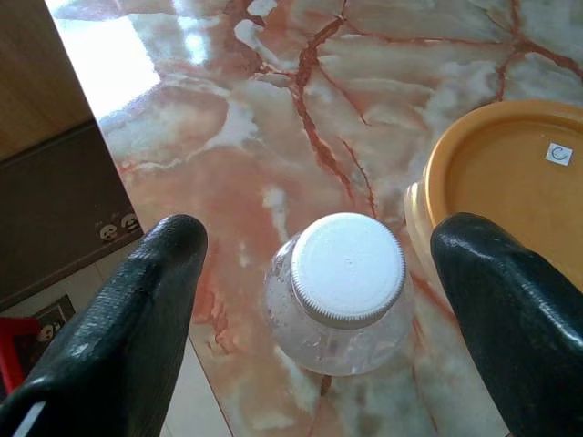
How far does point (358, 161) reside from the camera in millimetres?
258

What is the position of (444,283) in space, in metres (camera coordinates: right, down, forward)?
(0.040, 0.018, 0.099)

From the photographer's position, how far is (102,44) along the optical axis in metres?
0.313

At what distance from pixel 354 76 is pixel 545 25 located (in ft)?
0.569

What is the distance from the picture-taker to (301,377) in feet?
0.658

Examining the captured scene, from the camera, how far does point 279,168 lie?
25.7 centimetres

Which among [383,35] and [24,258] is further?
[24,258]

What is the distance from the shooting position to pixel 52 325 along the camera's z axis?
0.866m

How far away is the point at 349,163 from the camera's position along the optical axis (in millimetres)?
258

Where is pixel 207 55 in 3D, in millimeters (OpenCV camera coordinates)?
(-72, -134, 304)

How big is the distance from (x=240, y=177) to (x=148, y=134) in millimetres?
80

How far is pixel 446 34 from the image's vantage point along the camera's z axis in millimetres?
309

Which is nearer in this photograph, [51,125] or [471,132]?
[471,132]

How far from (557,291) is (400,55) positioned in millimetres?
279

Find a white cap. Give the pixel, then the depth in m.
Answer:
(348, 269), 0.095 m

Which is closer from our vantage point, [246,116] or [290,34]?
[246,116]

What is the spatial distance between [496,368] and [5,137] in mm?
1292

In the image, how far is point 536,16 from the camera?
0.316 meters
